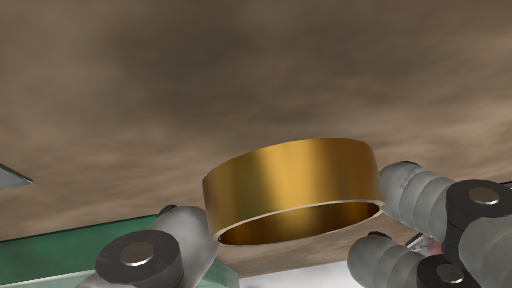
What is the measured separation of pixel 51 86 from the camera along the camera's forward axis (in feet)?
0.482

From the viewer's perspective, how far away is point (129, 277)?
0.112m

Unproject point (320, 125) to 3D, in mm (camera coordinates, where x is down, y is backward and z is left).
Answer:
(-8, -211, -28)

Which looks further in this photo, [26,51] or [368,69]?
[368,69]

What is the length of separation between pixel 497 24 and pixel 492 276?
8.9 centimetres

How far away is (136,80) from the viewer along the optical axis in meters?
0.151

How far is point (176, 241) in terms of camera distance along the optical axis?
0.123 metres

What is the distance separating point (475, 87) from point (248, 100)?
9.4 centimetres

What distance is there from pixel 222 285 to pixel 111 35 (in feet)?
1.414

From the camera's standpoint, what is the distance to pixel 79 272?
0.298 m

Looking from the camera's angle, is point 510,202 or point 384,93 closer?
point 510,202

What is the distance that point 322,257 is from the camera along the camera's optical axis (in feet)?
2.206

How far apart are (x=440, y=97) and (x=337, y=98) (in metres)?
0.047

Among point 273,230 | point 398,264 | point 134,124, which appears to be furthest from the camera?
point 134,124

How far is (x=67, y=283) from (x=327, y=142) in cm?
26.2

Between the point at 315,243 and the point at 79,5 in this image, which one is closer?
the point at 79,5

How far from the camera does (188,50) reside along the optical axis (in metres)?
0.140

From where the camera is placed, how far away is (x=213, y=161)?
233mm

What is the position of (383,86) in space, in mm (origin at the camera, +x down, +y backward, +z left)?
(-21, -183, -48)

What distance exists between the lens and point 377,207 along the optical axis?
13.8cm

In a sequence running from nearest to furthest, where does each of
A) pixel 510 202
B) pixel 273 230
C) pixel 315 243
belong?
pixel 510 202, pixel 273 230, pixel 315 243

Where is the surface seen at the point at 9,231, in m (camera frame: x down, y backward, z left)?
(0.052, -0.293, 0.147)

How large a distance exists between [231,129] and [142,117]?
1.52 inches
